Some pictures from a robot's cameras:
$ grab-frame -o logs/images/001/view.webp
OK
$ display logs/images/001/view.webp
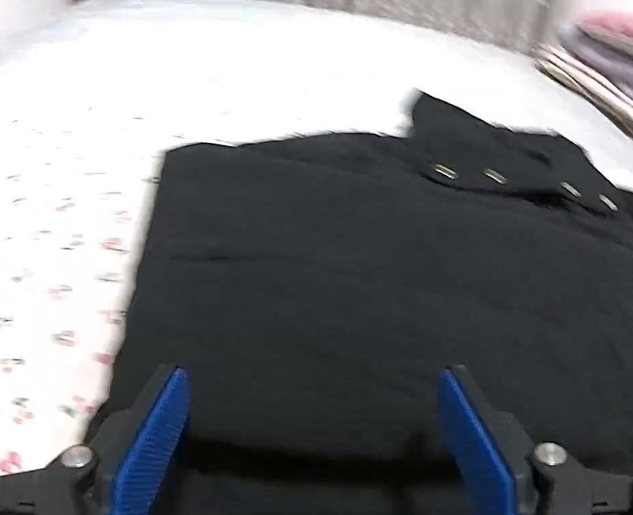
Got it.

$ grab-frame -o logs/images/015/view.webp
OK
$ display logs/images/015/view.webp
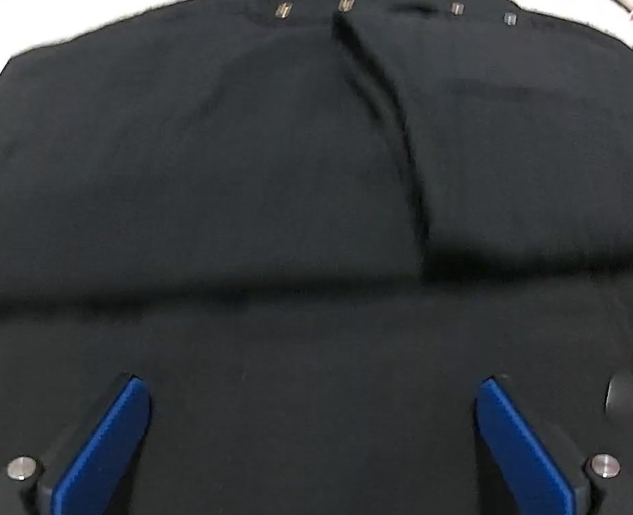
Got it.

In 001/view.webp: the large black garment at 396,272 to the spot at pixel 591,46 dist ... 1019 mm
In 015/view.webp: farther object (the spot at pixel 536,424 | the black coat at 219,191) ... the black coat at 219,191
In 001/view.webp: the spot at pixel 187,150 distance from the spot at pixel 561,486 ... 287 mm
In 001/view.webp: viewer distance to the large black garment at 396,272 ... 218 mm
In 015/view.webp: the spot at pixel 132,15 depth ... 259 mm
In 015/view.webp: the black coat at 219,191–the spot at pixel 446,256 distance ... 86 mm
